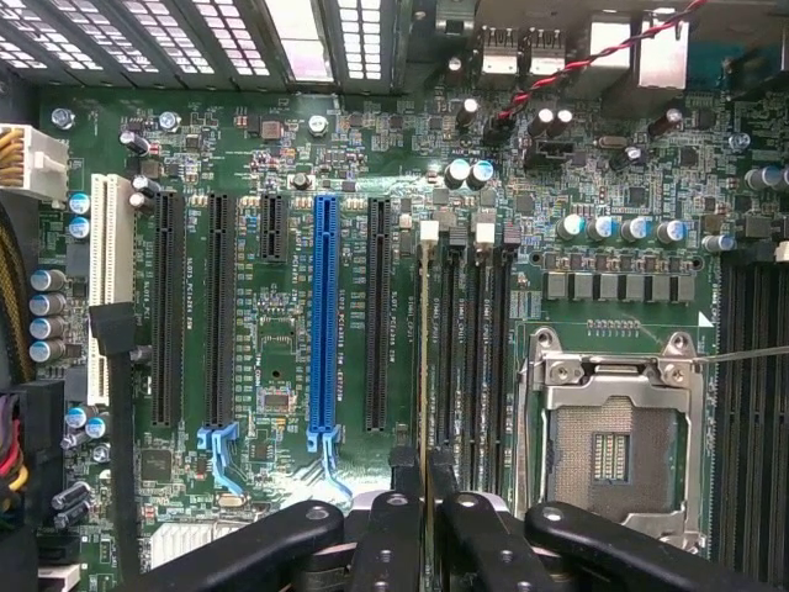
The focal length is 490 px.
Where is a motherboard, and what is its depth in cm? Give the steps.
Pixel: (354, 274)
Edge pixels: (61, 329), (718, 324)
Apparent size = √((718 - 61)² + (329 - 324)²) = 657 px
Real size ≈ 26.4 cm
Depth = focal length × real size / apparent size = 490 × 26.4 / 657 = 19.7 cm
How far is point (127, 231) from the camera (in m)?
0.18
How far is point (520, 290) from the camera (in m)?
0.20
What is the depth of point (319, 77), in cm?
18.0
